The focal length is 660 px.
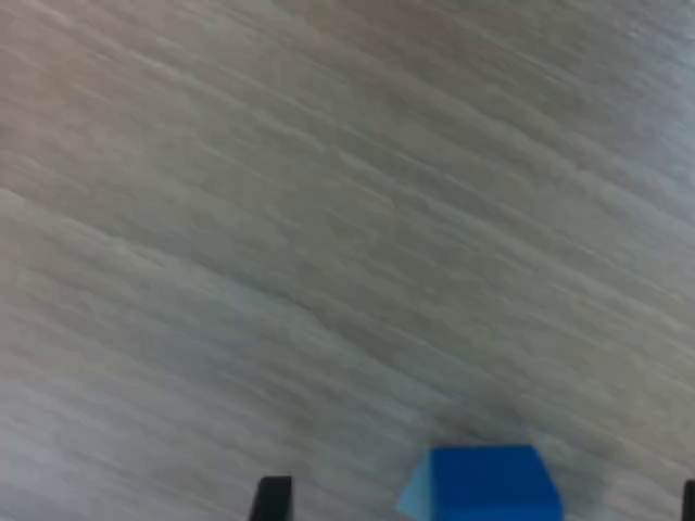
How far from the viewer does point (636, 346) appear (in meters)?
0.159

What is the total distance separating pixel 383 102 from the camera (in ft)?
0.485

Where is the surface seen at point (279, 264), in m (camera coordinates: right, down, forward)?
(-0.016, 0.000, 0.157)

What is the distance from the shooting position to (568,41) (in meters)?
0.144

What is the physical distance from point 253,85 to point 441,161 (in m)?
0.045

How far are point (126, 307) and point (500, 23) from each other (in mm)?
107

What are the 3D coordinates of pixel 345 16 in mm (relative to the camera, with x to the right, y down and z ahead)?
(0, -53, 144)

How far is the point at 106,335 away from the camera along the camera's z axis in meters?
0.162

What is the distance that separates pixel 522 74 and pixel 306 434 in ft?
0.326

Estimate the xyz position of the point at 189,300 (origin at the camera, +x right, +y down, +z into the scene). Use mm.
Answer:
(-38, 9, 159)

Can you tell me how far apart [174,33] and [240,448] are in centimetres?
10.0

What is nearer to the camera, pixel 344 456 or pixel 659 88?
pixel 659 88

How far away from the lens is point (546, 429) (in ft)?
0.541

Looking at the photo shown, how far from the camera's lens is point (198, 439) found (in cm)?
16.8

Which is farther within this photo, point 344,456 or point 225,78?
point 344,456

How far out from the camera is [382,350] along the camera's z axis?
16.1 centimetres

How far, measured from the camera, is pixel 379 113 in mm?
148

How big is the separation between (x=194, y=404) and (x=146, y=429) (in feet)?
0.047

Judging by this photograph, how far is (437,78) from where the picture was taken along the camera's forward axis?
146 mm
